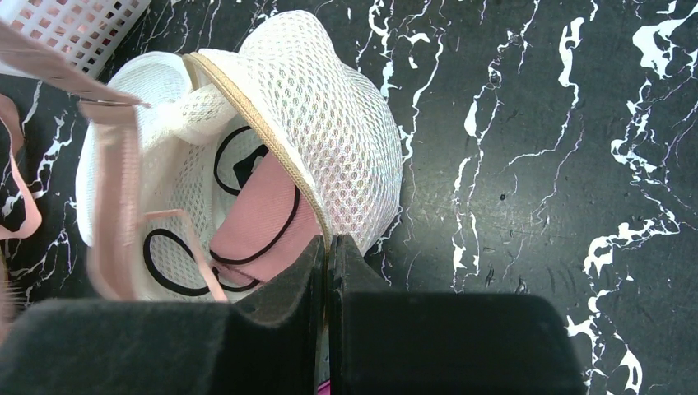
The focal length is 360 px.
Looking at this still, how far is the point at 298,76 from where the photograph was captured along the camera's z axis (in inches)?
5.85

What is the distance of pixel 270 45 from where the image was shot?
154 millimetres

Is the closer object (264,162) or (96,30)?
(264,162)

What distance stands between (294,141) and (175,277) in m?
0.13

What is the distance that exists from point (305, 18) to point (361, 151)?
0.228 ft

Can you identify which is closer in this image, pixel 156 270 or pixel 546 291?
pixel 156 270

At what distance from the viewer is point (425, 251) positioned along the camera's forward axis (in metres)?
0.26

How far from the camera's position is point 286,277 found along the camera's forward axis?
96 millimetres

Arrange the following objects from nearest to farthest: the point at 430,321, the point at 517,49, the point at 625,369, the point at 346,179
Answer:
1. the point at 430,321
2. the point at 346,179
3. the point at 625,369
4. the point at 517,49

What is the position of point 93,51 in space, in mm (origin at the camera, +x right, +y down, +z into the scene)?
(-221, -129, 305)

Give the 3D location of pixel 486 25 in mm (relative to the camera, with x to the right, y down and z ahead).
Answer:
(103, -132, 267)

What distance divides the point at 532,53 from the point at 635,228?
14.0 cm

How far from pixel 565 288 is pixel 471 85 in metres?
0.16

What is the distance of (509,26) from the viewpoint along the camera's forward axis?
0.864 ft

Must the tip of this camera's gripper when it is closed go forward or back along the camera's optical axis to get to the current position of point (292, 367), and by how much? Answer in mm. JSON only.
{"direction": "back", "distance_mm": 87}

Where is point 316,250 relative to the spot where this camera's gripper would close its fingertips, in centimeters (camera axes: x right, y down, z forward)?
(-0.3, 0.0, -2.8)

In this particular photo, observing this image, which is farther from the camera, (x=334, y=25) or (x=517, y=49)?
(x=334, y=25)

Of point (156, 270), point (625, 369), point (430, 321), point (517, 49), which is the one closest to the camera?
point (430, 321)

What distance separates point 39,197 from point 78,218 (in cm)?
6.1

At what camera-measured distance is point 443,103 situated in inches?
10.52

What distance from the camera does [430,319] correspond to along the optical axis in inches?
1.29

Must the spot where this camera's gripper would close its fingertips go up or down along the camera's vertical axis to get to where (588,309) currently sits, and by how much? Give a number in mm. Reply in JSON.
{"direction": "down", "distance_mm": 55}

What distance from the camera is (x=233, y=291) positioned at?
245mm

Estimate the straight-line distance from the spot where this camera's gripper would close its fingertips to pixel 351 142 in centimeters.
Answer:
4.6

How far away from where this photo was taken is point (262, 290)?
0.283 ft

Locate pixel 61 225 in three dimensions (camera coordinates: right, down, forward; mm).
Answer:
(-264, 22, 323)

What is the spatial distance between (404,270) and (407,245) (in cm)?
1.8
